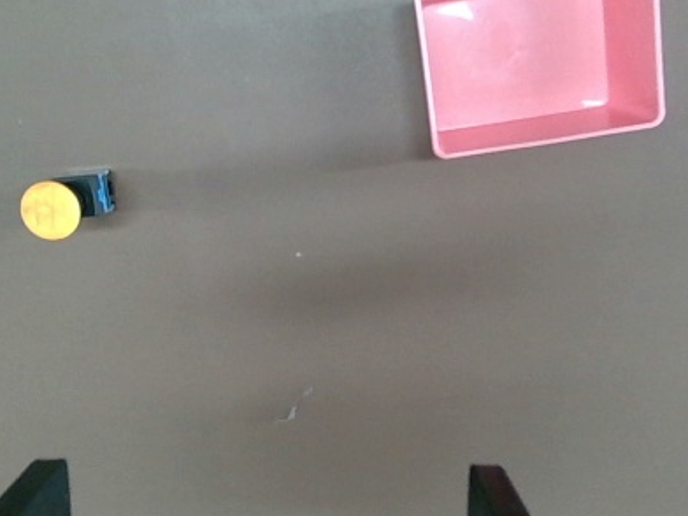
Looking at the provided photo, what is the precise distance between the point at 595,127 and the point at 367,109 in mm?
155

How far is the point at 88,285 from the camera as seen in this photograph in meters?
0.53

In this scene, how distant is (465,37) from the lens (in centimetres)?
47.4

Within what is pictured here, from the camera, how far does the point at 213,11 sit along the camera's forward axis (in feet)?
1.54

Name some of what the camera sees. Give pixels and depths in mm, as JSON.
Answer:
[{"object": "pink box", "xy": [548, 134], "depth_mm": 443}, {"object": "yellow button", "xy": [55, 207], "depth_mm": 431}]

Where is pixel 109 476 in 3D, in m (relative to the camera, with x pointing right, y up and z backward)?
(-0.201, -0.187, -0.578)

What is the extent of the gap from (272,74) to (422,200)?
0.14 m

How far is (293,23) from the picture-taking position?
0.47 metres

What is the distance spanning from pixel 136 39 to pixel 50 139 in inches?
3.94

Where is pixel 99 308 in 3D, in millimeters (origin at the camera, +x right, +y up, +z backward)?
(-195, -40, -534)

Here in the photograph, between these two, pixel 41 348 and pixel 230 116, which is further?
pixel 41 348

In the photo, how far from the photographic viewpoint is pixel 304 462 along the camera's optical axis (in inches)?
22.58

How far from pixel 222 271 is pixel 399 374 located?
0.537ft

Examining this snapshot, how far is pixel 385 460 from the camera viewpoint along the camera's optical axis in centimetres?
57.3

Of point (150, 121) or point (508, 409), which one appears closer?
point (150, 121)

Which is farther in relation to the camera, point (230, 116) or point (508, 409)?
point (508, 409)

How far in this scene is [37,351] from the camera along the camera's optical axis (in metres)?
0.55

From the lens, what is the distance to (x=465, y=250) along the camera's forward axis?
1.707 feet
